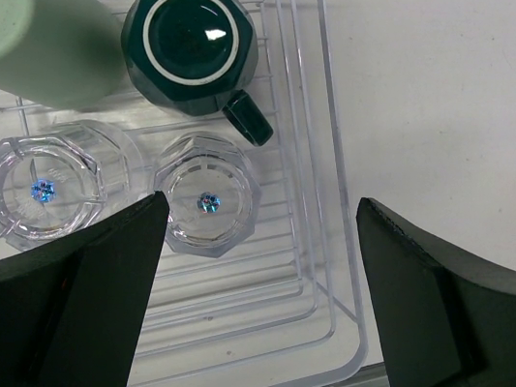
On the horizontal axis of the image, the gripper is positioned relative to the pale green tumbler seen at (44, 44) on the right.
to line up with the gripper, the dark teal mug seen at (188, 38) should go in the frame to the right.
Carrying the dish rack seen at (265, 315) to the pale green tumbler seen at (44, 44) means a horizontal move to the left in the frame.
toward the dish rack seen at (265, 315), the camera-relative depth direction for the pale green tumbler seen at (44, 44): farther
